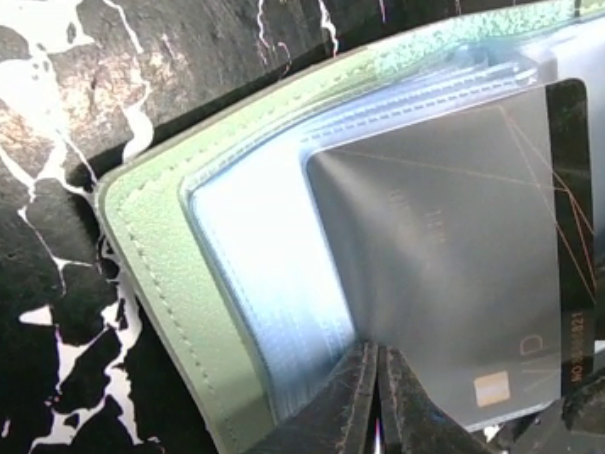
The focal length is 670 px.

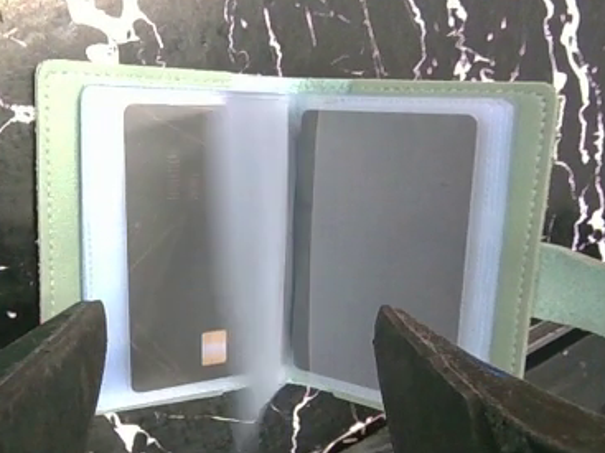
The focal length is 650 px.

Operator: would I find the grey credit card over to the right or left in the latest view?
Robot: Left.
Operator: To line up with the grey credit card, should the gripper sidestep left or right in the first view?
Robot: Right.
